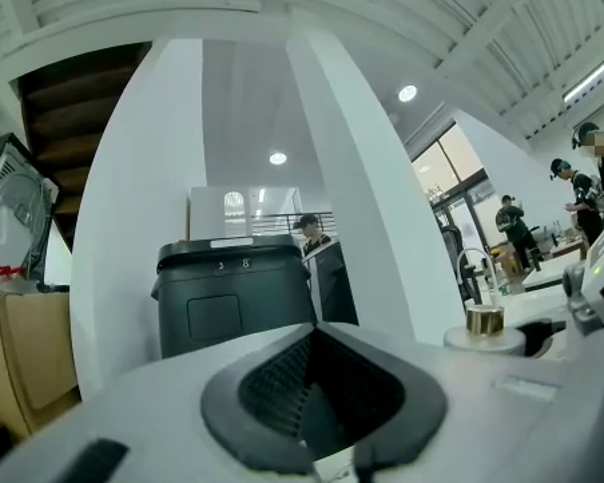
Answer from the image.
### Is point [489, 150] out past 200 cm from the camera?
Yep

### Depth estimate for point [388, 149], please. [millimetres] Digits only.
557

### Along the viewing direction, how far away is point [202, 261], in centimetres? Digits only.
60.4

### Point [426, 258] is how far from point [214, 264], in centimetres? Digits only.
61.5

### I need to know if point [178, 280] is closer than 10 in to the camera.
Nope

